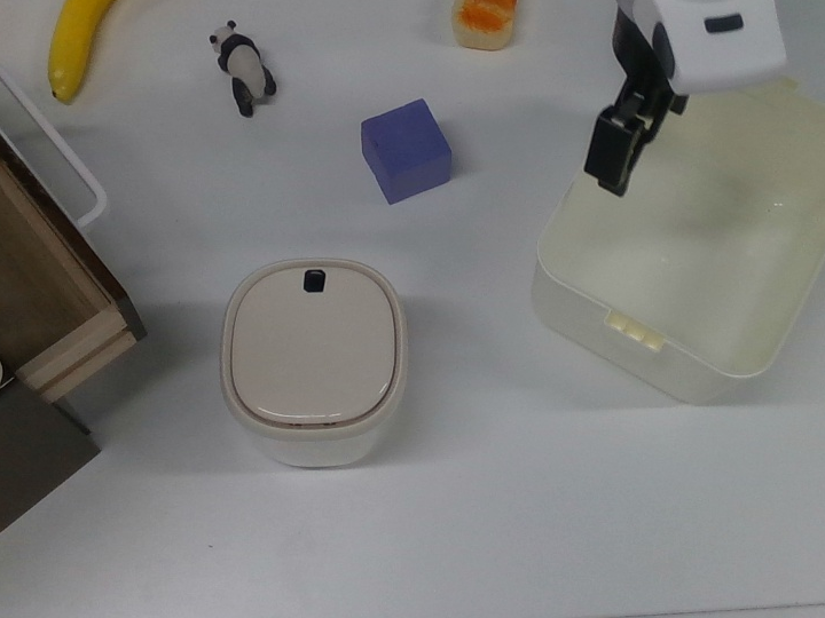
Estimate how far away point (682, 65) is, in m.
0.575
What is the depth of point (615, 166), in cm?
69.3
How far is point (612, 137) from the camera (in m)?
0.677
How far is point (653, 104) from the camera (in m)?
0.686
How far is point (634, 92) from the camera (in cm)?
67.9
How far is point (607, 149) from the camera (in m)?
0.687
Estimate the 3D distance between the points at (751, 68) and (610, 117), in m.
0.115
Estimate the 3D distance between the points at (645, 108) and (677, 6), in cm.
11.0
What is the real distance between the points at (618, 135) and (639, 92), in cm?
3.3
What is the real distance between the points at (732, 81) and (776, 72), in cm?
2.7
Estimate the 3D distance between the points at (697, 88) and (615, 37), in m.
0.104
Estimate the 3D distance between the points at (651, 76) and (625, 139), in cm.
4.4
